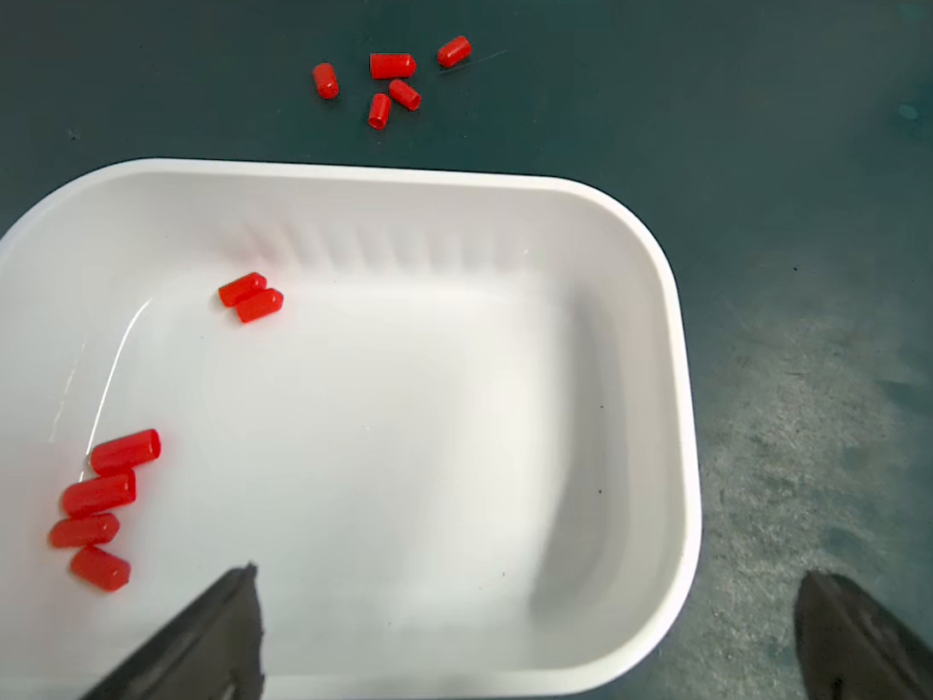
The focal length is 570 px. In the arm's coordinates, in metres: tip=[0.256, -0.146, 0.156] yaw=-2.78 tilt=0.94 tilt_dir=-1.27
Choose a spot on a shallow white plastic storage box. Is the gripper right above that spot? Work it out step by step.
Shallow white plastic storage box: at (430, 441)
Going straight down, the gripper lands at: (512, 600)
Gap right in the picture ≈ -0.036 m
Gap up in the picture ≈ 0.057 m
Picture right, in the arm's axes = (cos(yaw), sin(yaw)) = (cos(-2.78), sin(-2.78)) = (-0.935, -0.354)
Picture up, in the arm's axes = (-sin(yaw), cos(yaw)) = (0.354, -0.935)
Move = gap right * picture right + gap up * picture up = -0.036 * (-0.935, -0.354) + 0.057 * (0.354, -0.935) = (0.054, -0.041) m
Goal = tip + move = (0.256, -0.146) + (0.054, -0.041) = (0.310, -0.187) m
Length of the move = sqrt(0.054^2 + (-0.041)^2) = 0.068 m
Lined up (within 0.02 m)? 0.068 >= 0.02, so no
